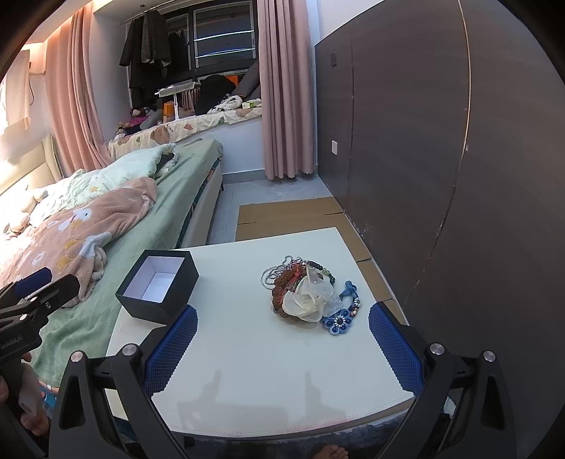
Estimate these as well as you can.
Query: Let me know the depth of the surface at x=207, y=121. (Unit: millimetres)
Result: Approx. 1524 millimetres
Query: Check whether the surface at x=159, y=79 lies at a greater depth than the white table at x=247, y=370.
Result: Yes
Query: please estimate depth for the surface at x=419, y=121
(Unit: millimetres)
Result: Approx. 517 millimetres
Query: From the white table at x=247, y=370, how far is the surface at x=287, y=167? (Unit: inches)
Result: Approx. 66.1 inches
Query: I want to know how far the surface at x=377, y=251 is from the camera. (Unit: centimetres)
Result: Approx. 97.0 centimetres
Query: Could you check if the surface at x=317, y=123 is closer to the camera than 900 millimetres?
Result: No
